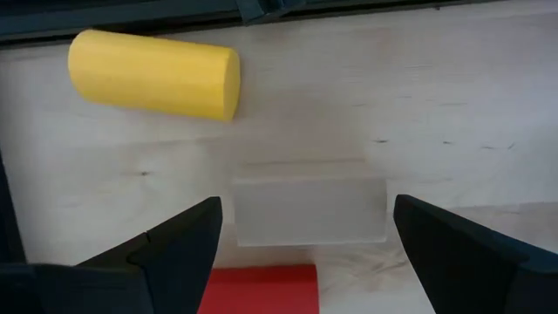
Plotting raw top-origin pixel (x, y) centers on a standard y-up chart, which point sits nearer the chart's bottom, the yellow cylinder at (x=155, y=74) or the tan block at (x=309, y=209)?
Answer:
The yellow cylinder.
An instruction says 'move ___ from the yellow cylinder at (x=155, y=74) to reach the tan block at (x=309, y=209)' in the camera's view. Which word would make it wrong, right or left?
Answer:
Left.
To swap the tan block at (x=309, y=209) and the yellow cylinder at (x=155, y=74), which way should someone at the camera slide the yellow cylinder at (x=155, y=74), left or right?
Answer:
Right.
